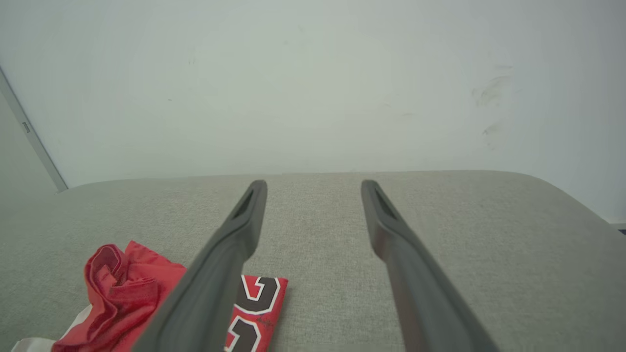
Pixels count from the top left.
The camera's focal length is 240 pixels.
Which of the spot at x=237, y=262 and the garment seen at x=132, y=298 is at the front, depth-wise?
The spot at x=237, y=262
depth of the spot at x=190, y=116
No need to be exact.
About 70 cm
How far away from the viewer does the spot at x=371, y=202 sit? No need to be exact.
About 9 cm
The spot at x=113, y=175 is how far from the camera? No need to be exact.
About 85 cm
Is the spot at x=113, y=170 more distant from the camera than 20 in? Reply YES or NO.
YES
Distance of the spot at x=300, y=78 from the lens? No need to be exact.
About 61 cm
